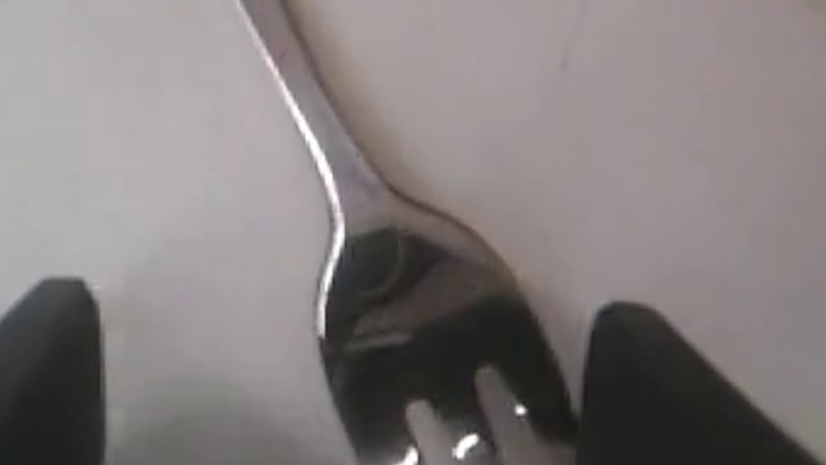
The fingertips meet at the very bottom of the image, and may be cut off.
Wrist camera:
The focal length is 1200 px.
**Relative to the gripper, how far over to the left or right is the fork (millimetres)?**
right 8 millimeters

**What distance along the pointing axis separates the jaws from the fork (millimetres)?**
17 millimeters

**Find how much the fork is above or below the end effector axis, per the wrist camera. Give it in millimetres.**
up 6 millimeters

